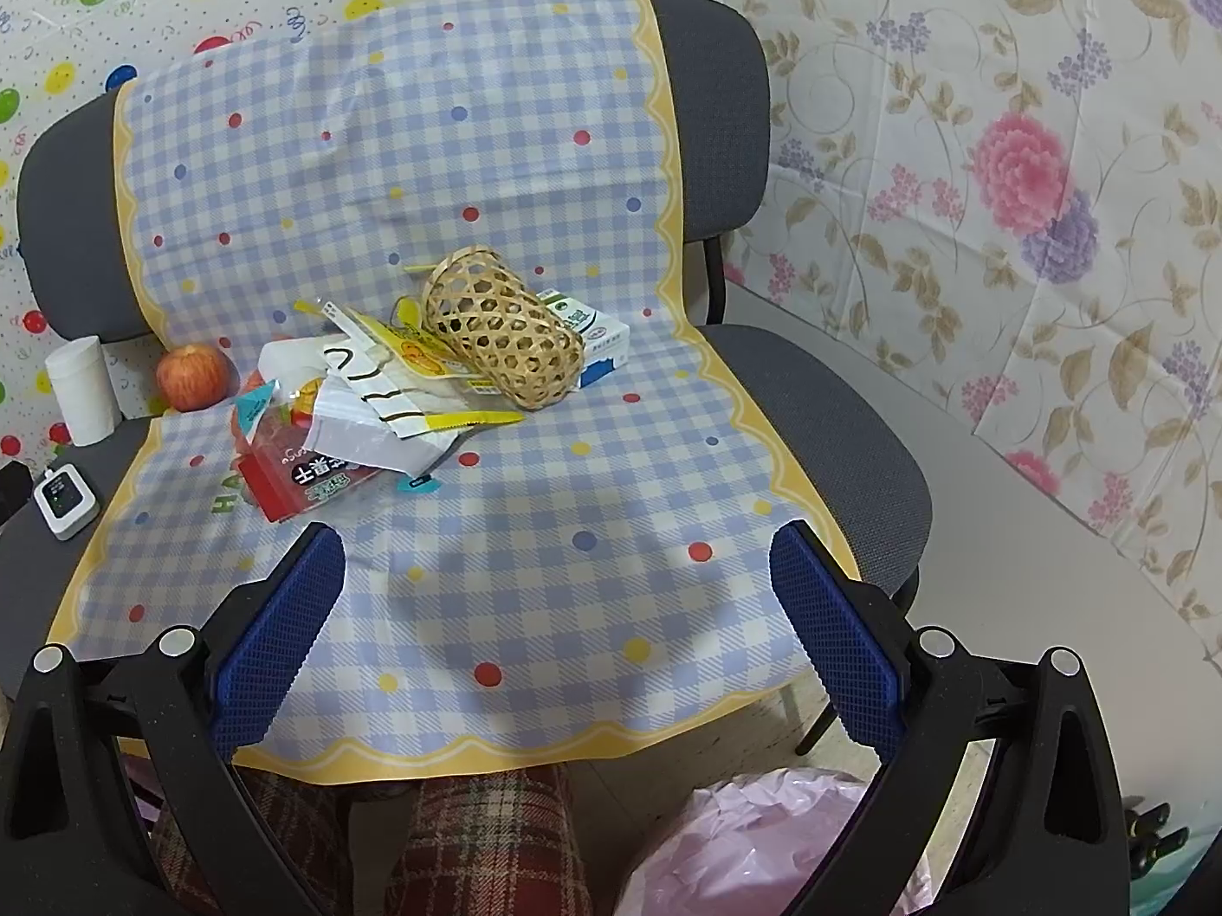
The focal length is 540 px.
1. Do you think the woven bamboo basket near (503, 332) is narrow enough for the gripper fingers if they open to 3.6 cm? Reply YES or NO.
NO
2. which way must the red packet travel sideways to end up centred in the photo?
Right
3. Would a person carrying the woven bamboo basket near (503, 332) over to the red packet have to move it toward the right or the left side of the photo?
Left
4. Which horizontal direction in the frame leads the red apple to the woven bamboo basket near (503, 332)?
Right
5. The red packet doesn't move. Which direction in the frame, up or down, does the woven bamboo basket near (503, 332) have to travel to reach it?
Down
